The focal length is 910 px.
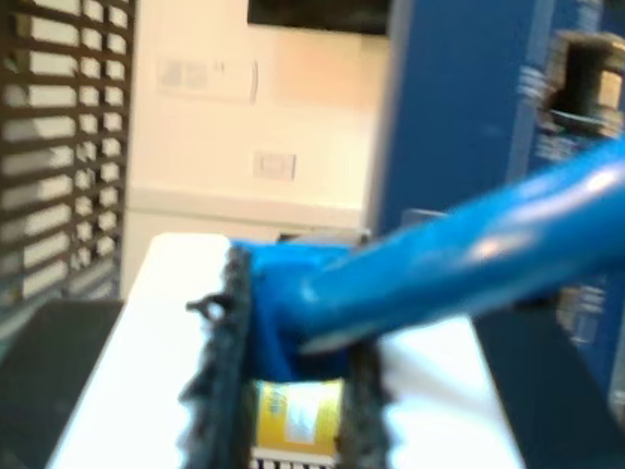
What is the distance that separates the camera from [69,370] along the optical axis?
80 millimetres

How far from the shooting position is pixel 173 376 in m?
0.08

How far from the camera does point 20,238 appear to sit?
41.2cm

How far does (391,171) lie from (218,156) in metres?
2.44

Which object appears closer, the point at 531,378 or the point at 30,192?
the point at 531,378

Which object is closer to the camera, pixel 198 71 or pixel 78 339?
pixel 78 339

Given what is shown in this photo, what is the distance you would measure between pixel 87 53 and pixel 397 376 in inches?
17.16

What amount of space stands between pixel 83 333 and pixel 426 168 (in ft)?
0.29

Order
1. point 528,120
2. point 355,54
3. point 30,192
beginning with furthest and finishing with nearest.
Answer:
point 355,54
point 30,192
point 528,120

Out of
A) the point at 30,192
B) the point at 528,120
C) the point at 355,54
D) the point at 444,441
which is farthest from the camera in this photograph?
the point at 355,54

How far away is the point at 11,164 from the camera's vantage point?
396mm

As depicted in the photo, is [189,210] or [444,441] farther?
[189,210]

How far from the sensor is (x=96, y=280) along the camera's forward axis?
0.53m

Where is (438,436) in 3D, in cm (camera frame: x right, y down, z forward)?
(1.0, 1.6, 7.2)

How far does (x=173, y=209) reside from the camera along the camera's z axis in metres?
2.62

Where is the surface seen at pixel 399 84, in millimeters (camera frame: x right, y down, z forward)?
(15, -26, 159)

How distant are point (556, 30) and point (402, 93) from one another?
2.8cm

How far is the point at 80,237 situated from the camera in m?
0.49

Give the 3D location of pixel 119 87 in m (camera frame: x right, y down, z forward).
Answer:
(-0.114, -0.086, 0.546)

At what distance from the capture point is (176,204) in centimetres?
261.6

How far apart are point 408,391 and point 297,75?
98.28 inches

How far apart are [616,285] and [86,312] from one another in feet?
0.33

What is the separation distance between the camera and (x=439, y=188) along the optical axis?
0.527 feet
